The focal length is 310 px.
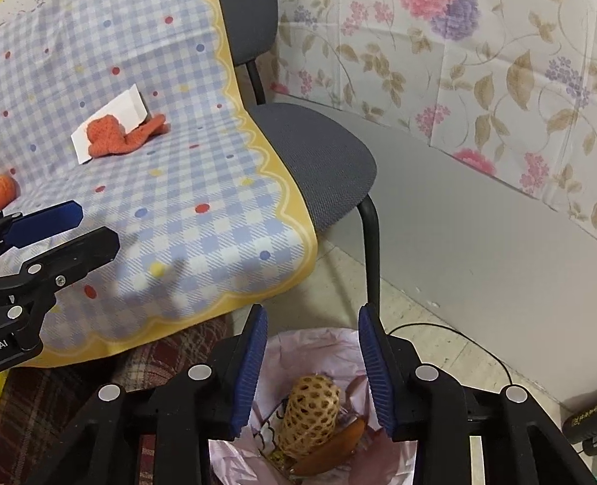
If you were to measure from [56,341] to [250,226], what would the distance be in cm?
25.4

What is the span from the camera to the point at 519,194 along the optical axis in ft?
1.276

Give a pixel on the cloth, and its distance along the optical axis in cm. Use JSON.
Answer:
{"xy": [188, 217], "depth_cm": 29.0}

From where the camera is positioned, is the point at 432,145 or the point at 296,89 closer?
the point at 432,145

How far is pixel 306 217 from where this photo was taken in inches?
11.40

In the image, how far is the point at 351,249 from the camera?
84.5 centimetres

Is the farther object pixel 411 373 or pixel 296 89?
pixel 296 89

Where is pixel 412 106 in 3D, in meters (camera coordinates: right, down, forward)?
(0.192, -0.232, 0.465)

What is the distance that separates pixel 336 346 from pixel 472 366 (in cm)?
42.9

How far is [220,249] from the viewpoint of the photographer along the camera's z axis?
0.273 metres

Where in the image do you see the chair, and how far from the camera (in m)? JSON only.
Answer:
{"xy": [333, 177], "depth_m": 0.323}

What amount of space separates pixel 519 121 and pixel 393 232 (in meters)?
0.388

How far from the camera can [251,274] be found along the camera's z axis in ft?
0.943

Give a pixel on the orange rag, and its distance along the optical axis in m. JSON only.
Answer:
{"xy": [123, 137], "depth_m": 0.423}

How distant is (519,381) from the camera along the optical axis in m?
0.536

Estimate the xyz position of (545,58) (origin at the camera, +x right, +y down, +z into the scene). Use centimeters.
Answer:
(31.7, -23.8, 24.8)

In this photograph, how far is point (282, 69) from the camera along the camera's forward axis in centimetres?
65.3

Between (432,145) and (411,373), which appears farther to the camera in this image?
(432,145)

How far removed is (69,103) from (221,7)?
326 mm

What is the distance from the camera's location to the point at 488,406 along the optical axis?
61 millimetres
